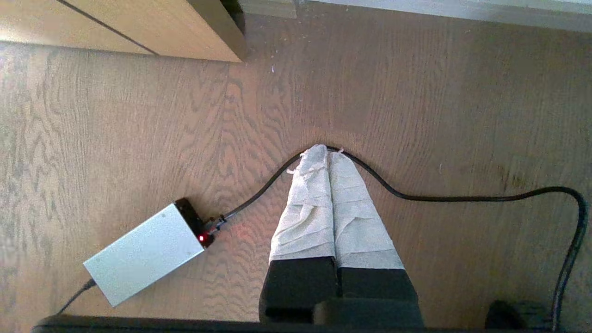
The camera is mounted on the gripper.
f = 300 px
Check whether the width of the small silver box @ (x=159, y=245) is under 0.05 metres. Nope
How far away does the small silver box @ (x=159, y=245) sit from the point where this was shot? 53.9 centimetres
